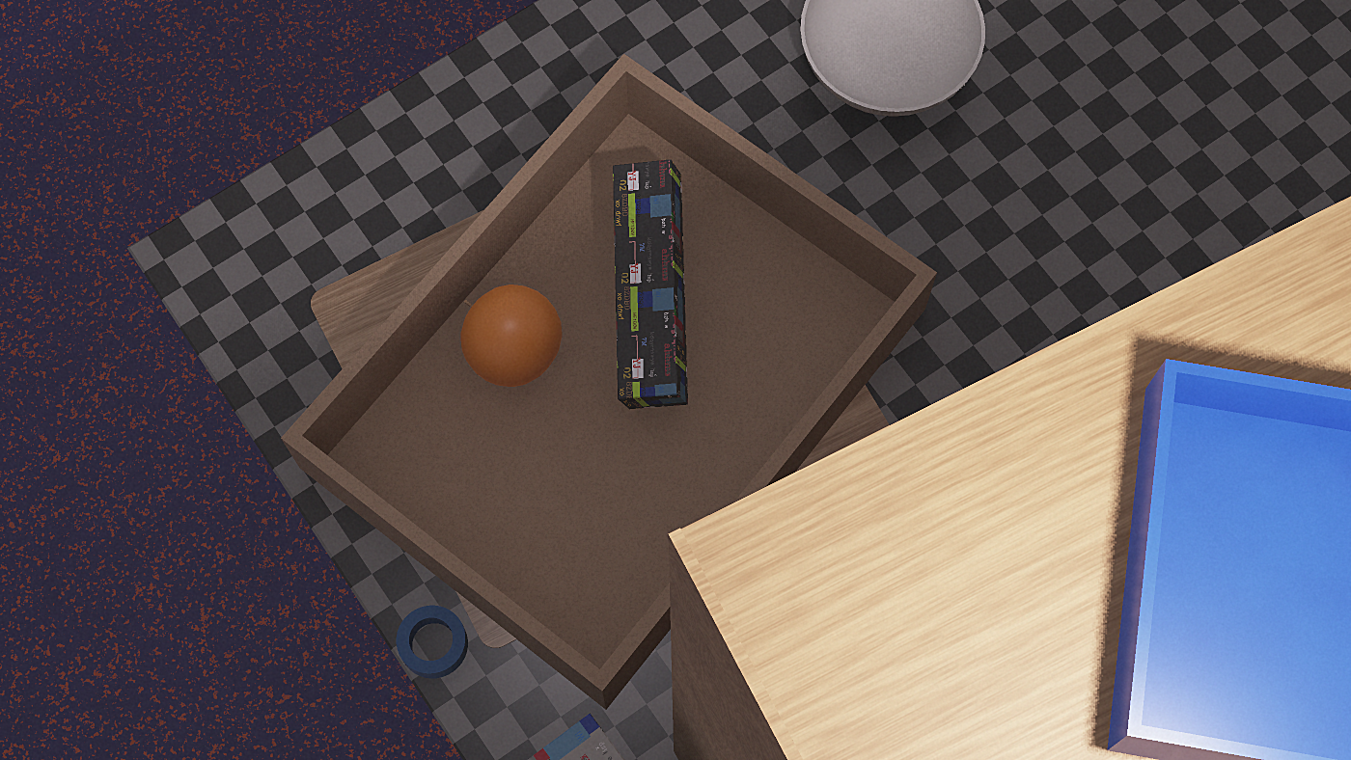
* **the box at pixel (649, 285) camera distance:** 1.48 m
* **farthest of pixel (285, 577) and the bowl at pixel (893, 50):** pixel (285, 577)
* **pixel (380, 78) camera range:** 2.44 m
